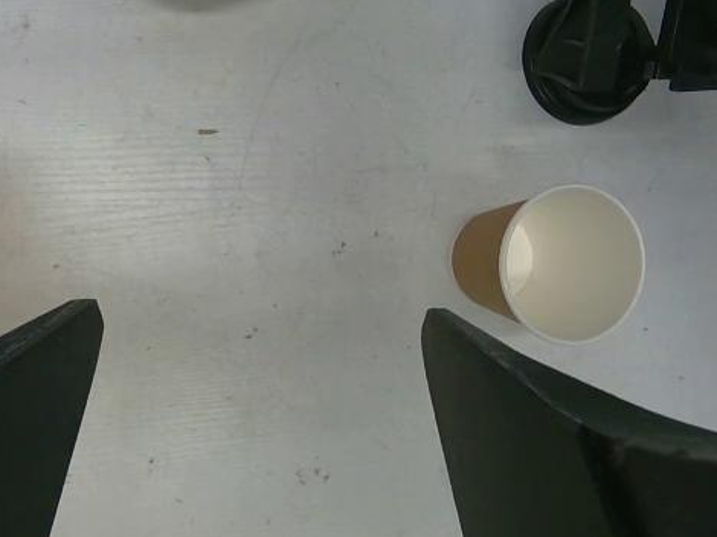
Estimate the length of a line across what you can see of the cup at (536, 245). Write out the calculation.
Physical span: about 10.0 cm
Endpoints: (479, 215), (637, 298)
Span in pixels = sqrt((637 - 479)^2 + (298 - 215)^2) = 178 px
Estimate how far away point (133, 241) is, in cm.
37.0
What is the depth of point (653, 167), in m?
0.43
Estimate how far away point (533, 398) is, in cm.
8.7
